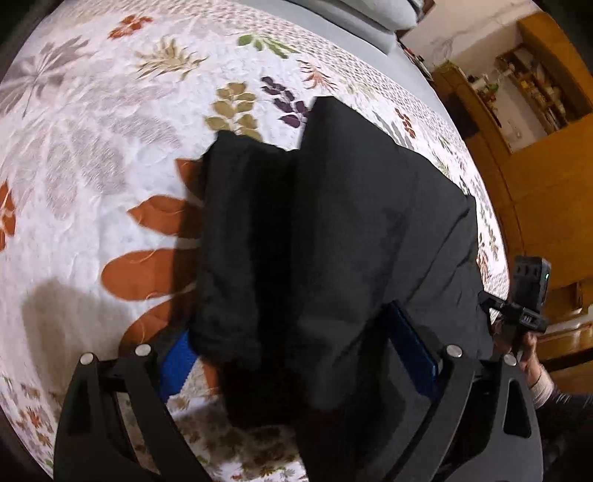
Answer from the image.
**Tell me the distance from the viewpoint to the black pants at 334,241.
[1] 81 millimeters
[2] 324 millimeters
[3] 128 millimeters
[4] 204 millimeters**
[1]

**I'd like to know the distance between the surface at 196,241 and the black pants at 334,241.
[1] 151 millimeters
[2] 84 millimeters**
[2]

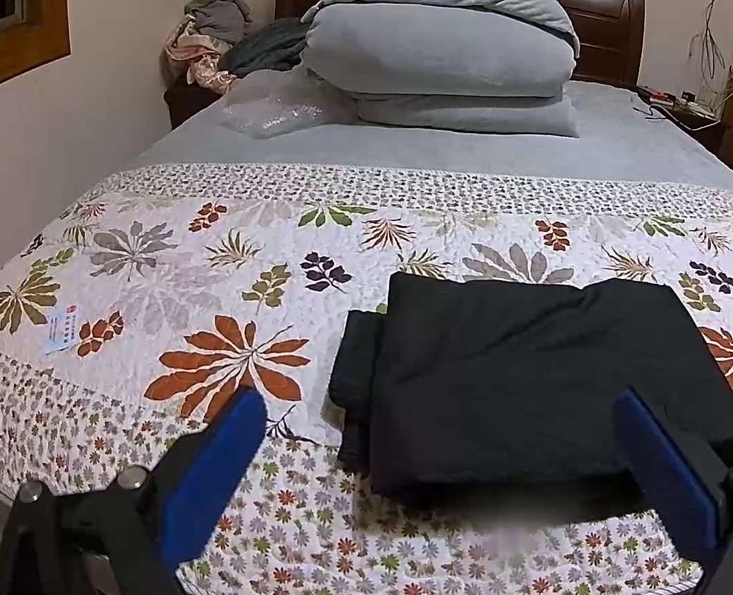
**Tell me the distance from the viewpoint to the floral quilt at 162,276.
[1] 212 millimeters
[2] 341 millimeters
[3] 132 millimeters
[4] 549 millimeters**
[4]

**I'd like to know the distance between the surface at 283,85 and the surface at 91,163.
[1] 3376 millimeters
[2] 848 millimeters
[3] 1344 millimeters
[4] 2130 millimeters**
[2]

